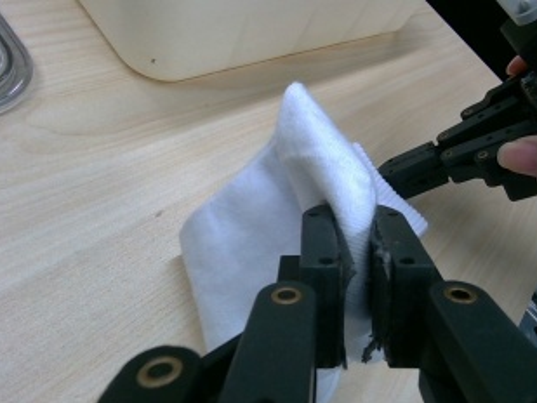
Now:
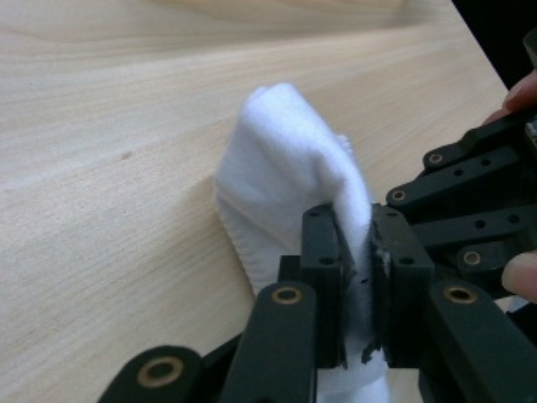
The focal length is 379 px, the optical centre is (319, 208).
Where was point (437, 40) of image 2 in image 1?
[433, 63]
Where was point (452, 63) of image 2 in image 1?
[451, 81]
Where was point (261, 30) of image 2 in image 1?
[261, 91]
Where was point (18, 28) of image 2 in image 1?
[75, 131]
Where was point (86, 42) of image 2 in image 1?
[123, 131]
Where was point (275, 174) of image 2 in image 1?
[264, 215]
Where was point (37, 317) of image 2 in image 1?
[103, 343]
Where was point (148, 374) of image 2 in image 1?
on the gripper
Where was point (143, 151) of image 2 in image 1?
[171, 208]
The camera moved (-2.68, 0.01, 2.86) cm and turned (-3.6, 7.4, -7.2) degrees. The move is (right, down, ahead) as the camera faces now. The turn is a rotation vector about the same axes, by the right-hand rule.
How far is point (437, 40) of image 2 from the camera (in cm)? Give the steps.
In image 1: (433, 63)
Lens distortion: small
Without the rotation = (433, 63) rotated by (3.6, -7.4, 7.2) degrees = (402, 53)
Shift in x = 402 - 437 = -35 px
Pixels from centre = 402 - 319 = 83 px
Depth = (focal length · move right - pixels from centre · move ahead) / shift = (379 · (-2.68) - 83 · 2.86) / (-35) = (-1015.72 - 237.38) / (-35) = -1253.1 / (-35) = 35.8 cm
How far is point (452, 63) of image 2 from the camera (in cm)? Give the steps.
In image 1: (451, 81)
Lens distortion: small
Without the rotation = (451, 81) rotated by (3.6, -7.4, 7.2) degrees = (416, 74)
Shift in x = 416 - 452 = -36 px
Pixels from centre = 416 - 319 = 97 px
Depth = (focal length · move right - pixels from centre · move ahead) / shift = (379 · (-2.68) - 97 · 2.86) / (-36) = (-1015.72 - 277.42) / (-36) = -1293.14 / (-36) = 35.9 cm
